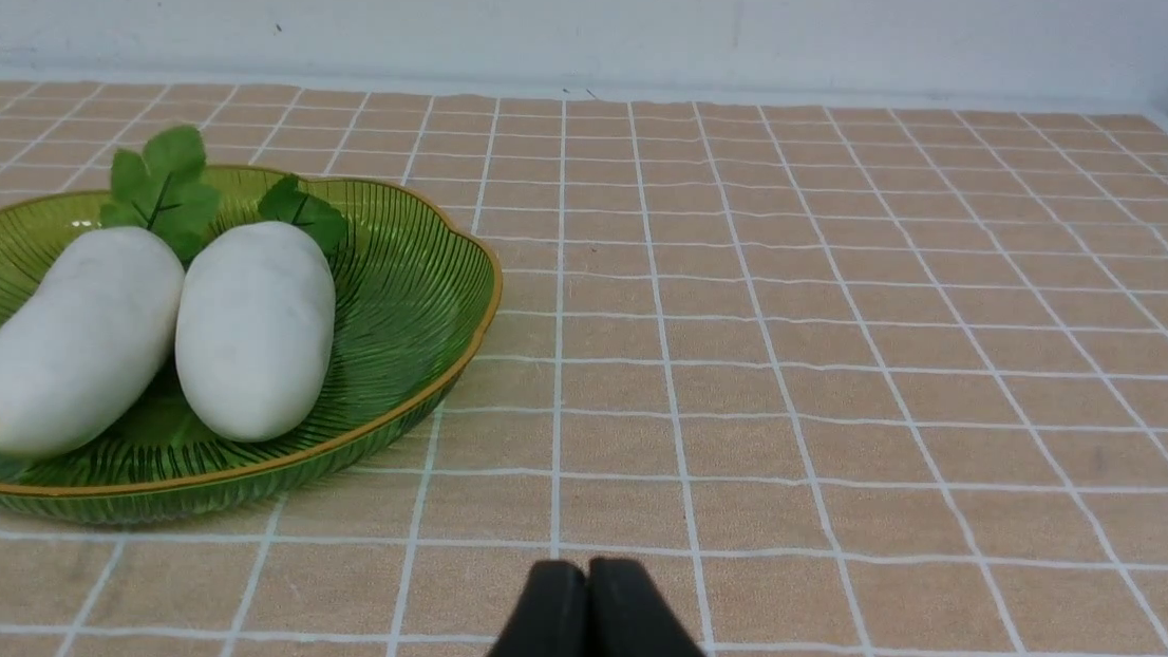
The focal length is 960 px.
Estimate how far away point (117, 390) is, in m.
0.349
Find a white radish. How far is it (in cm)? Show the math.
Location: (256, 308)
Endpoints: (177, 319), (332, 343)
Apparent size = sqrt((332 - 177)**2 + (343 - 319)**2) = 157 px
Physical size ~ 5.7 cm
Distance = focal length * physical size / apparent size = 960 * 5.7 / 157 = 34.9 cm
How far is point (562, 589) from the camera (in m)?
0.105
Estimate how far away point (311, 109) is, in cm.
67.4
